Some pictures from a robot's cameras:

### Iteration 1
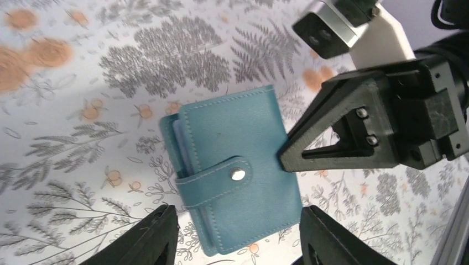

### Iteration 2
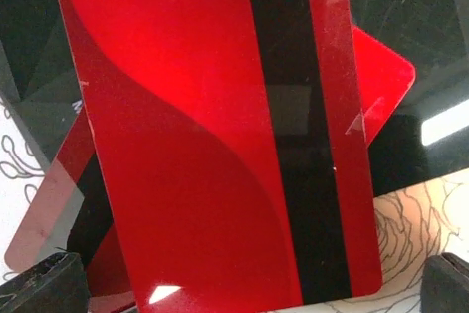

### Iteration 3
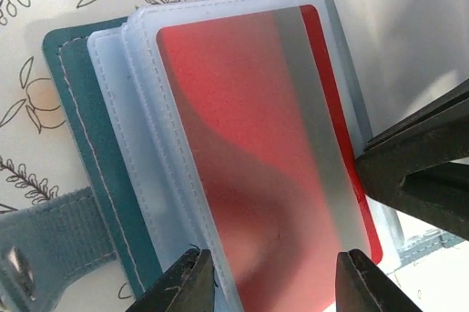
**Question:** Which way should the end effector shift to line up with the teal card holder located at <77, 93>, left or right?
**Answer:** left

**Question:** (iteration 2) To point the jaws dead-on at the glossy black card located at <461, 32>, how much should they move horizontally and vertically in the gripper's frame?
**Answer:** right by 4.0 centimetres, up by 5.2 centimetres

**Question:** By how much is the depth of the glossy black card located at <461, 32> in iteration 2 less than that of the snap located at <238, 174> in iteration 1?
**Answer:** 7.1 centimetres

